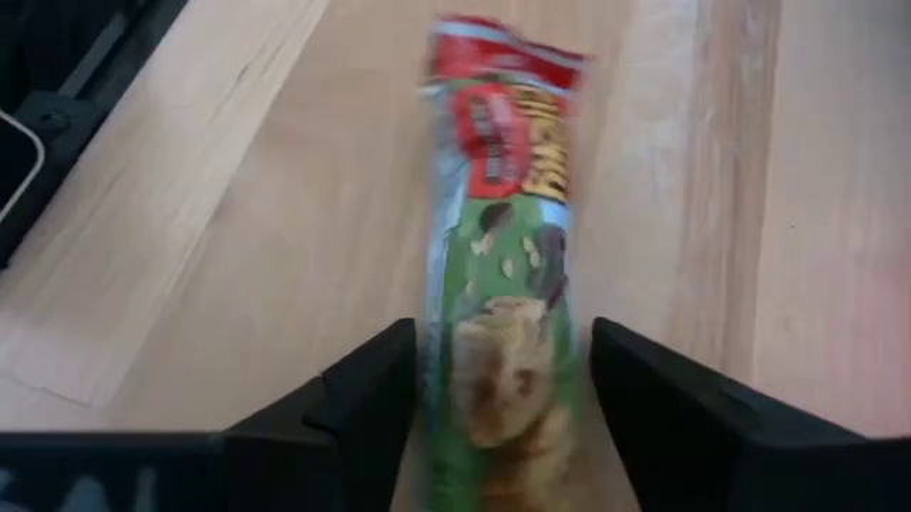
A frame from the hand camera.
Question: Sideways and up-down adjustment to point the claw at the red-green granola bar located at 500,270? Roughly is fine.
Answer: left 0.00 meters, up 0.02 meters

